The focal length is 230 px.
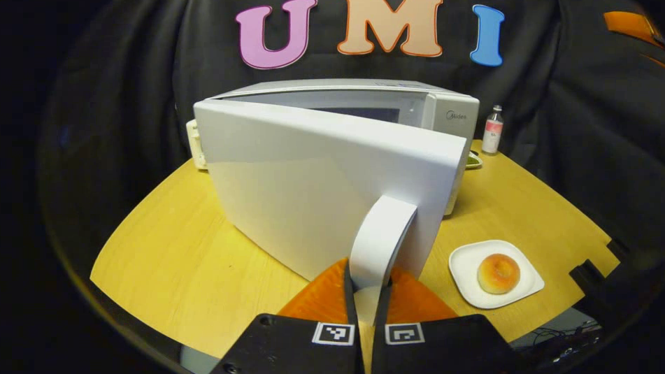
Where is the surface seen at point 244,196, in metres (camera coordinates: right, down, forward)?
(-0.105, 0.015, 0.251)

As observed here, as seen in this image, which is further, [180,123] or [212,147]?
[180,123]

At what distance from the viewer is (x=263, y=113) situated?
0.157 m

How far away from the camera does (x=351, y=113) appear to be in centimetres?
28.7

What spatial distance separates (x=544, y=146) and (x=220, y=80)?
1.376 metres

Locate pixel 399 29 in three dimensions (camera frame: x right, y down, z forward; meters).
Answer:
(0.191, -0.566, 0.519)

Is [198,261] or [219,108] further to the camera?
[198,261]

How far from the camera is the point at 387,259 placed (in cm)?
10.0

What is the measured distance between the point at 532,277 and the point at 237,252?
471 mm

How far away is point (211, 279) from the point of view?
0.278 m

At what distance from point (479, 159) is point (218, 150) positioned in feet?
2.138

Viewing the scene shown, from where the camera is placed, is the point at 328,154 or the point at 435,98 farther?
the point at 435,98

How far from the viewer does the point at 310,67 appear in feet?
2.077

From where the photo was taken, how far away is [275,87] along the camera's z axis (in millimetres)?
274

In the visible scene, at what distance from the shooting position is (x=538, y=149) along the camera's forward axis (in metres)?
0.669

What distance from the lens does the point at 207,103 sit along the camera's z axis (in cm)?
23.0

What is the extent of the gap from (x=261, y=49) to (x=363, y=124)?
73.9 centimetres

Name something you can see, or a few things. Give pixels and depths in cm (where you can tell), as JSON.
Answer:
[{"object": "yellow wooden table", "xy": [174, 247]}, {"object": "round brown bun", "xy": [498, 272], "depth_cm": 22.1}, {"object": "white microwave", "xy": [443, 111], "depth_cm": 25.4}, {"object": "white square plate", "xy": [522, 286], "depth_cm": 20.8}, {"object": "small pink-labelled bottle", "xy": [493, 130], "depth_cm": 54.7}]
